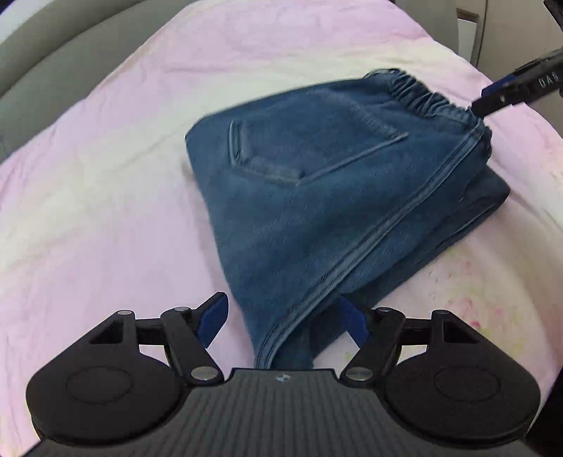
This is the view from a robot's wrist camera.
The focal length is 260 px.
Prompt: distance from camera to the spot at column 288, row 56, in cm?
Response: 47 cm

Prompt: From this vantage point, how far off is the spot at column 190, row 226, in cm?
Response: 24 cm

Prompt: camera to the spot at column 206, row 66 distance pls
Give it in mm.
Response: 489 mm

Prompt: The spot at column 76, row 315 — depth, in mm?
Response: 193 mm

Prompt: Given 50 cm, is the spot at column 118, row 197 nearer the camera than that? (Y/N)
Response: Y

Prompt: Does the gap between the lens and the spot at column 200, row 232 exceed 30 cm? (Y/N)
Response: N

